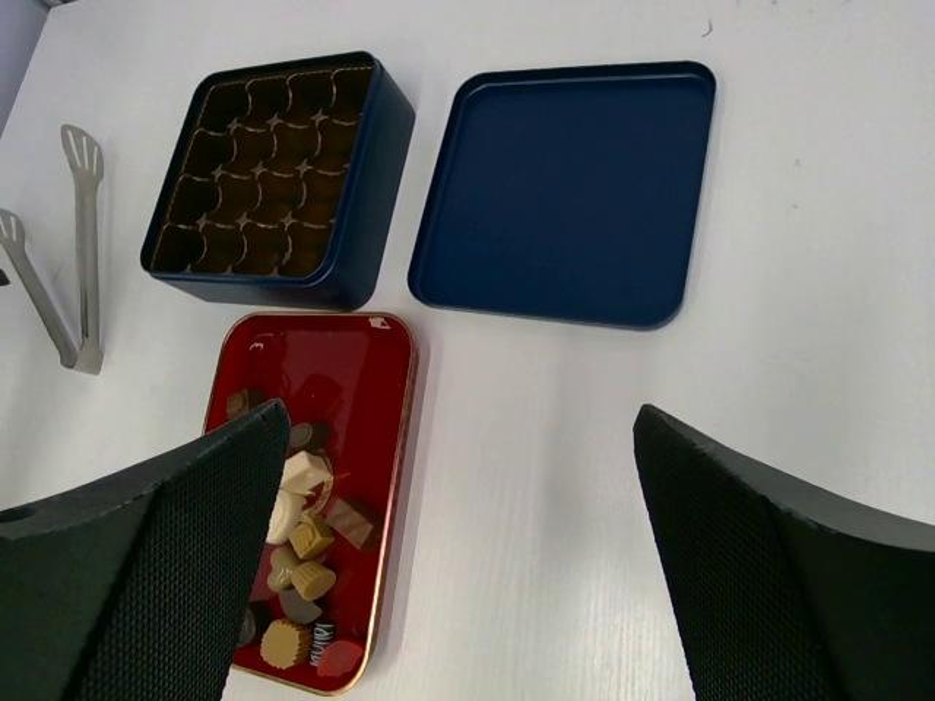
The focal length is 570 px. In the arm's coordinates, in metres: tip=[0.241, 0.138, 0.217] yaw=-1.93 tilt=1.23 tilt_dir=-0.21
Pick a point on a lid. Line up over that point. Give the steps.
Lid: at (563, 190)
Going straight down, the gripper lands at: (601, 487)
Gap right in the image ≈ -0.011 m
Gap up in the image ≈ 0.195 m
Image right, in the arm's axes = (cos(yaw), sin(yaw)) = (cos(-1.93), sin(-1.93)) = (-0.352, -0.936)
Image up, in the arm's axes = (-sin(yaw), cos(yaw)) = (0.936, -0.352)
Move = gap right × image right + gap up × image up = -0.011 × (-0.352, -0.936) + 0.195 × (0.936, -0.352) = (0.186, -0.058) m
Target = tip + move = (0.241, 0.138) + (0.186, -0.058) = (0.427, 0.080) m
Distance to move = √(0.186² + (-0.058)²) = 0.195 m
Lined up before the move (within 0.02 m)? 0.195 ≥ 0.02, so no
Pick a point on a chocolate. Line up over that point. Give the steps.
Chocolate: at (300, 541)
Going straight down, the gripper lands at: (601, 487)
Gap right in the image ≈ -0.192 m
Gap up in the image ≈ -0.030 m
Image right, in the arm's axes = (cos(yaw), sin(yaw)) = (cos(-1.93), sin(-1.93)) = (-0.352, -0.936)
Image up, in the arm's axes = (-sin(yaw), cos(yaw)) = (0.936, -0.352)
Move = gap right × image right + gap up × image up = -0.192 × (-0.352, -0.936) + (-0.030) × (0.936, -0.352) = (0.040, 0.190) m
Target = tip + move = (0.241, 0.138) + (0.040, 0.190) = (0.281, 0.328) m
Distance to move = √(0.040² + 0.190²) = 0.194 m
Lined up before the move (within 0.02 m)? 0.194 ≥ 0.02, so no
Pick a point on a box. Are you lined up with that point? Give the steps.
Box: at (373, 190)
Going straight down, the gripper lands at: (601, 487)
Gap right in the image ≈ -0.139 m
Gap up in the image ≈ 0.206 m
Image right, in the arm's axes = (cos(yaw), sin(yaw)) = (cos(-1.93), sin(-1.93)) = (-0.352, -0.936)
Image up, in the arm's axes = (-sin(yaw), cos(yaw)) = (0.936, -0.352)
Move = gap right × image right + gap up × image up = -0.139 × (-0.352, -0.936) + 0.206 × (0.936, -0.352) = (0.242, 0.058) m
Target = tip + move = (0.241, 0.138) + (0.242, 0.058) = (0.483, 0.196) m
Distance to move = √(0.242² + 0.058²) = 0.249 m
Lined up (within 0.02 m)? 0.249 ≥ 0.02, so no
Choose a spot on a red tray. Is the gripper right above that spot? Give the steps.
Red tray: at (392, 482)
Going straight down, the gripper lands at: (601, 487)
Gap right in the image ≈ -0.127 m
Gap up in the image ≈ 0.006 m
Image right, in the arm's axes = (cos(yaw), sin(yaw)) = (cos(-1.93), sin(-1.93)) = (-0.352, -0.936)
Image up, in the arm's axes = (-sin(yaw), cos(yaw)) = (0.936, -0.352)
Move = gap right × image right + gap up × image up = -0.127 × (-0.352, -0.936) + 0.006 × (0.936, -0.352) = (0.050, 0.117) m
Target = tip + move = (0.241, 0.138) + (0.050, 0.117) = (0.291, 0.255) m
Distance to move = √(0.050² + 0.117²) = 0.127 m
Lined up (within 0.02 m)? 0.127 ≥ 0.02, so no
